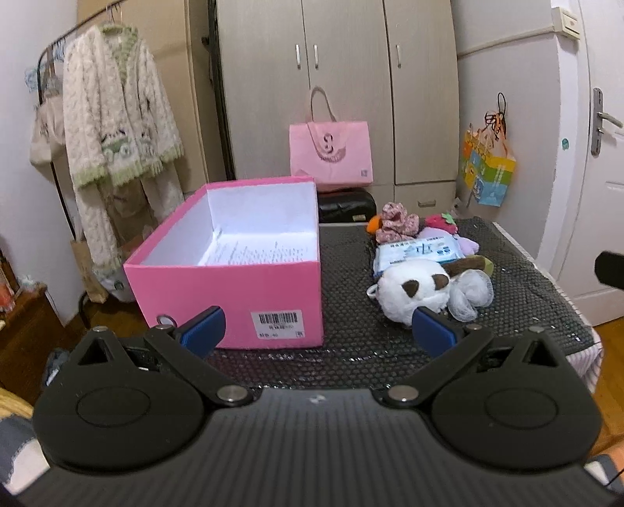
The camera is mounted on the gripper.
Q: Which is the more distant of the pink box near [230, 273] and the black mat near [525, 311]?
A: The black mat
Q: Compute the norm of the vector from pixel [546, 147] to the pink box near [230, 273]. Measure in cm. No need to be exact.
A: Around 94 cm
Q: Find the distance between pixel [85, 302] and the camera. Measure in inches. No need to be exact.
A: Around 48 in
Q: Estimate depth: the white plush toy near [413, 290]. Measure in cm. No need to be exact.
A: Around 28 cm
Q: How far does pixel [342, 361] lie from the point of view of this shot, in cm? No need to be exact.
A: Around 28 cm
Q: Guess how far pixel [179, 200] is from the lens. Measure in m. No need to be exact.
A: Around 1.29 m
